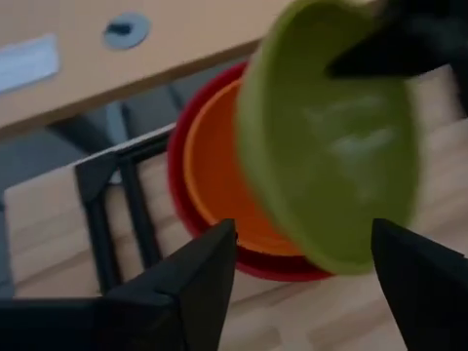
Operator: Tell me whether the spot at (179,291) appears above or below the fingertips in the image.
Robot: below
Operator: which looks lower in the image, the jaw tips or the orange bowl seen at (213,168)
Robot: the jaw tips
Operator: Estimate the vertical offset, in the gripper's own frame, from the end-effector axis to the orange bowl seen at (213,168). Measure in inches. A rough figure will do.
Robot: down by 2
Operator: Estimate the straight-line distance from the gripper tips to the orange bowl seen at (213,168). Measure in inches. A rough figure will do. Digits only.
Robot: 10
